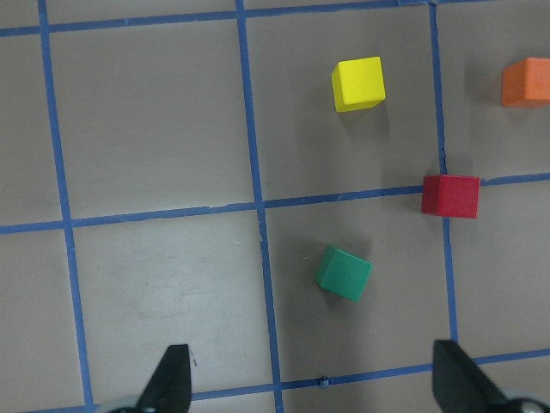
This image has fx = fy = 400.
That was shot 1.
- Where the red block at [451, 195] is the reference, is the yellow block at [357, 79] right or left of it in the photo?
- left
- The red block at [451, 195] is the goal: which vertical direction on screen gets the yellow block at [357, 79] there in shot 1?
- down
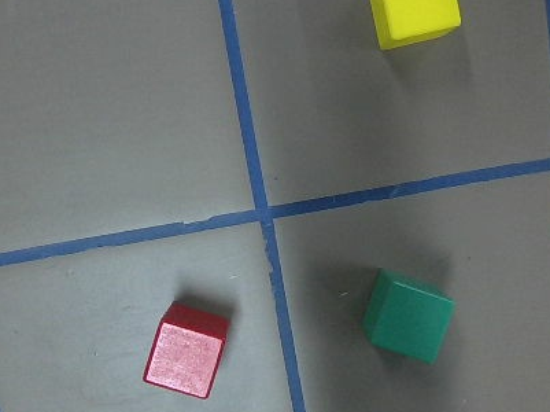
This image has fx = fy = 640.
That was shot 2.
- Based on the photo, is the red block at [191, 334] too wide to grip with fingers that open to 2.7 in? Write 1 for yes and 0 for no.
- 0
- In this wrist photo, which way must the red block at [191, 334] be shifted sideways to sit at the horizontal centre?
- right
